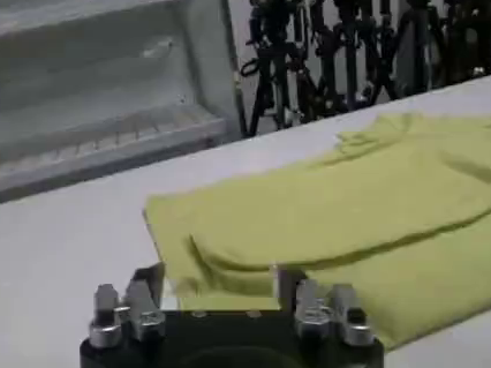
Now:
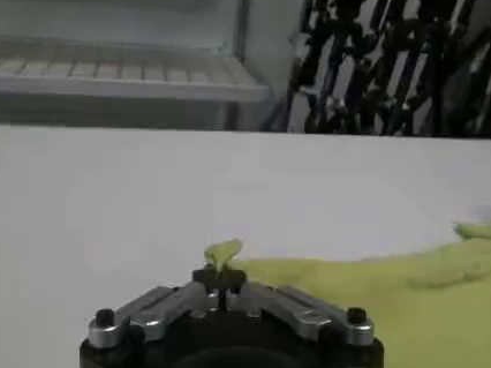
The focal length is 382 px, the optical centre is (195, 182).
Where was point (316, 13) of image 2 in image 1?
[255, 44]
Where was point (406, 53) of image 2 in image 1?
[342, 53]
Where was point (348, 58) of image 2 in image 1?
[288, 72]
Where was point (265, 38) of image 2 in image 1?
[212, 78]
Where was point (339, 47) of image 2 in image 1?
[282, 66]
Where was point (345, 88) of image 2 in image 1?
[295, 97]
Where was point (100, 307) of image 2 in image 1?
[80, 290]
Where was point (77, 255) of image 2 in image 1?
[62, 266]
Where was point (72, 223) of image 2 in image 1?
[57, 248]
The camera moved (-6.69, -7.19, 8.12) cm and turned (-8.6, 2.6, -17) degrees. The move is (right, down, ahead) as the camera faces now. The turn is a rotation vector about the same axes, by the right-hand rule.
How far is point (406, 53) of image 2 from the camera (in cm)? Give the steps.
Same point in image 1: (342, 53)
Lens distortion: small
Corrected for the turn = (342, 53) rotated by (8.6, -2.6, 17) degrees = (371, 39)
Parallax in x = 371 - 406 = -35 px
Pixels from centre = 371 - 195 = 176 px
Depth = (focal length * move right - pixels from centre * move ahead) / parallax = (382 * (-6.69) - 176 * 8.12) / (-35) = (-2555.58 - 1429.12) / (-35) = -3984.7 / (-35) = 113.8 cm
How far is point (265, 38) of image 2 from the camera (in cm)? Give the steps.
Same point in image 1: (212, 78)
Lens distortion: small
Corrected for the turn = (212, 78) rotated by (8.6, -2.6, 17) degrees = (235, 22)
Parallax in x = 235 - 265 = -30 px
Pixels from centre = 235 - 195 = 40 px
Depth = (focal length * move right - pixels from centre * move ahead) / parallax = (382 * (-6.69) - 40 * 8.12) / (-30) = (-2555.58 - 324.8) / (-30) = -2880.38 / (-30) = 96.0 cm
